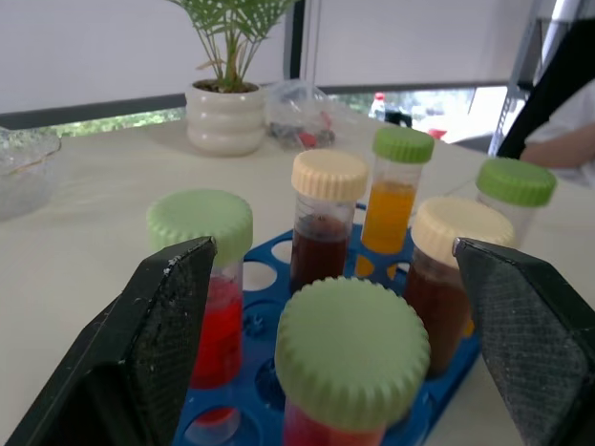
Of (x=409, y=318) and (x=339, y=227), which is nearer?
(x=409, y=318)

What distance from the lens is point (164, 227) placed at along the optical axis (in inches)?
4.50

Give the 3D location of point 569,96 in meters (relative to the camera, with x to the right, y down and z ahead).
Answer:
(0.707, -0.328, 0.963)

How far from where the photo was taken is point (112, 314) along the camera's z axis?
6.3cm

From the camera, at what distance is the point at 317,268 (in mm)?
190

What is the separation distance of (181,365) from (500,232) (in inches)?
4.38

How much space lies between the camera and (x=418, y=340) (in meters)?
0.095

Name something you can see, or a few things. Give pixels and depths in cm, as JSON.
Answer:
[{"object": "red tube", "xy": [351, 369], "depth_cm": 8.7}]

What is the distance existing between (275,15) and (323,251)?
1.172 ft

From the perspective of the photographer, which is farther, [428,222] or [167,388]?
[428,222]

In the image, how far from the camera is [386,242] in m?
0.244

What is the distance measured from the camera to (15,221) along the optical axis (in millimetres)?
339

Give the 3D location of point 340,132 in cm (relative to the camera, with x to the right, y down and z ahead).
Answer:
(7.2, -15.1, 62.7)

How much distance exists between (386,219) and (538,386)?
175 mm

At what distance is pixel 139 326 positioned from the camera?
0.061 metres

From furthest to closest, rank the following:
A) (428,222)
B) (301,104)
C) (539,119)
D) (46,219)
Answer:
(539,119) → (301,104) → (46,219) → (428,222)

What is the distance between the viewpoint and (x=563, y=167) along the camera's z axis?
848 millimetres

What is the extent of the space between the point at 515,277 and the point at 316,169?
10.8cm
